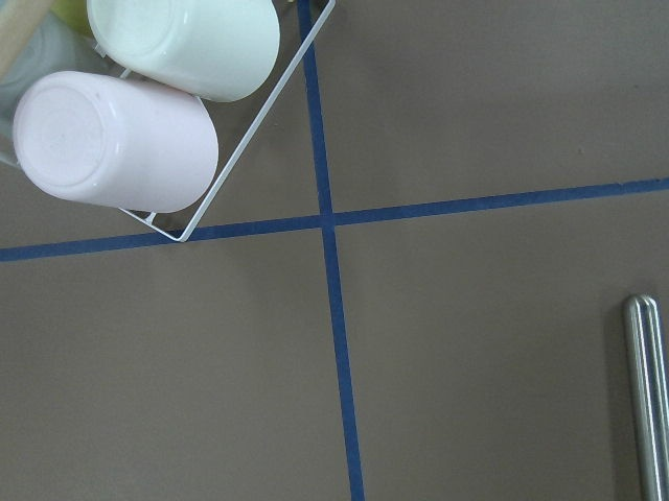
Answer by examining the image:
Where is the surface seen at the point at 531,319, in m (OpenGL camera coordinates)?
(0.152, -0.052, -0.377)

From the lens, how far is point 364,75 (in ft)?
1.254

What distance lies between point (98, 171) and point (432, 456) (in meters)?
0.305

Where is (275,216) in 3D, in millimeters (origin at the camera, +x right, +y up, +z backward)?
(-46, 29, -376)

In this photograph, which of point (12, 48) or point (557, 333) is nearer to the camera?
point (12, 48)

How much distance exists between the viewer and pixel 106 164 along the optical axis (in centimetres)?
21.6

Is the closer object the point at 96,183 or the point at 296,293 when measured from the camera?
the point at 96,183

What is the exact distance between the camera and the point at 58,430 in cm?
36.5

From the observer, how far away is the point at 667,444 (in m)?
0.357

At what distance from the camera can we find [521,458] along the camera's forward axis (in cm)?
37.2

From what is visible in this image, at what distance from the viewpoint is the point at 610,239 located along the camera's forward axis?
38.1 cm

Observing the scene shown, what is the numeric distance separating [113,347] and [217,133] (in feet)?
0.597

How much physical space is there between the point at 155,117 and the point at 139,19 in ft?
0.144

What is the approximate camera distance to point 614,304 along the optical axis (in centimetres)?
37.9

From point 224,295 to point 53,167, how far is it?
0.175 metres

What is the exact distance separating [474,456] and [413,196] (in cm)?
20.5

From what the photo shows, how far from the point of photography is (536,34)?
387 mm

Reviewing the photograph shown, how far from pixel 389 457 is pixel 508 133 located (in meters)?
0.269

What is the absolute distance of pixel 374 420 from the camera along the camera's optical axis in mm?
371

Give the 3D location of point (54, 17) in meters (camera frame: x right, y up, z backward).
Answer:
(-0.137, 0.115, -0.236)
